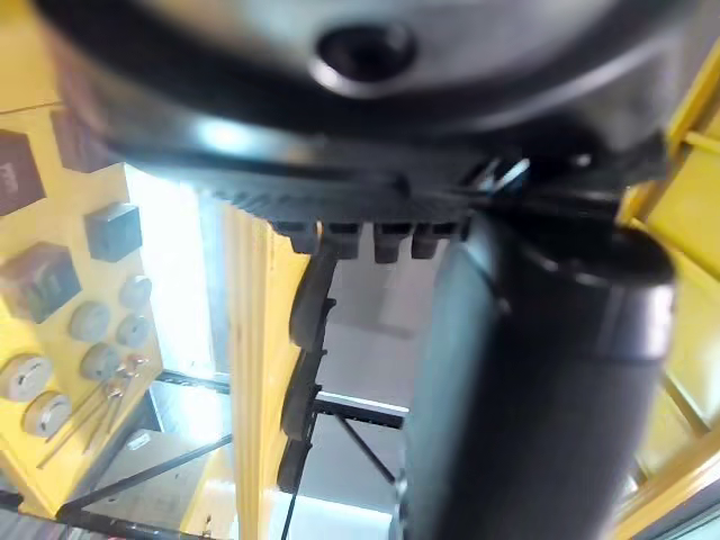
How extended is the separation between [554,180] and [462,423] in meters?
0.043

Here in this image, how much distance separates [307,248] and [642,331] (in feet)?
0.305

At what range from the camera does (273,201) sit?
68 mm

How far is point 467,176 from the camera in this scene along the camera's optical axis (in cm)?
5.5

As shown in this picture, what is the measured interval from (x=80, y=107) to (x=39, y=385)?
3.304ft

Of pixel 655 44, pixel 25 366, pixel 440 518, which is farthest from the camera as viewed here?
pixel 25 366

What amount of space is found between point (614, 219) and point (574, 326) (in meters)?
0.022

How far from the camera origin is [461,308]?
0.059m

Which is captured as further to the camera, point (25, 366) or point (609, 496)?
point (25, 366)

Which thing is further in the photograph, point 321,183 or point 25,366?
point 25,366

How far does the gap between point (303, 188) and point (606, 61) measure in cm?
4.9

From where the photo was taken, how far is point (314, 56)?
0.151ft

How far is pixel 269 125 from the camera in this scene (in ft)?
0.167

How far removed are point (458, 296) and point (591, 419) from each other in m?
0.026

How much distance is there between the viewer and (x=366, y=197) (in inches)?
2.50

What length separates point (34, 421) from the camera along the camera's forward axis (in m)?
0.748

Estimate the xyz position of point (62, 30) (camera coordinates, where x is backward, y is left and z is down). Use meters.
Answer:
(-0.043, 0.041, -0.034)

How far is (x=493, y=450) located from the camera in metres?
0.054

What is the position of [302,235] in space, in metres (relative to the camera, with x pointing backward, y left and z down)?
(-0.107, 0.023, -0.017)

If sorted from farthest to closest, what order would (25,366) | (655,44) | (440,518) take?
(25,366) → (440,518) → (655,44)

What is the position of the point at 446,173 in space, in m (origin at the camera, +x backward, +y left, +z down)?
(-0.055, -0.012, -0.019)

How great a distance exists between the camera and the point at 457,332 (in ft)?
0.197

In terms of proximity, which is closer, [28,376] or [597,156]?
[597,156]
